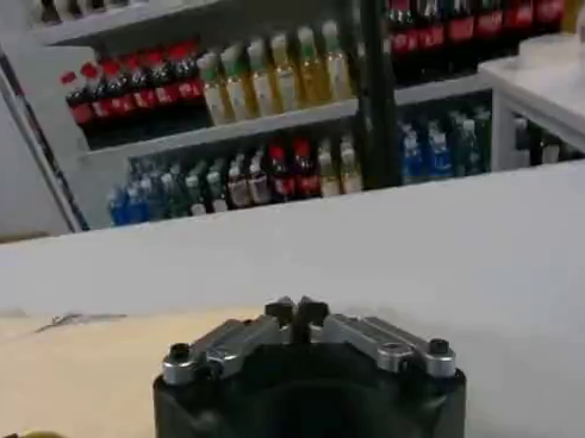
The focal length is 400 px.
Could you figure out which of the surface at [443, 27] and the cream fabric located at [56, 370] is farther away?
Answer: The surface at [443, 27]
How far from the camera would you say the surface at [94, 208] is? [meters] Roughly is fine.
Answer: 1.45 m
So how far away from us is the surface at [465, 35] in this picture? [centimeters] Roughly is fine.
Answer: 104 cm
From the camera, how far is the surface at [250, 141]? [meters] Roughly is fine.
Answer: 1.39 m
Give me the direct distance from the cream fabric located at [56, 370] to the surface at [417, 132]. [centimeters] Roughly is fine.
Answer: 118 cm
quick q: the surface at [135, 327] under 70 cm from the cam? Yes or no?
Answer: Yes
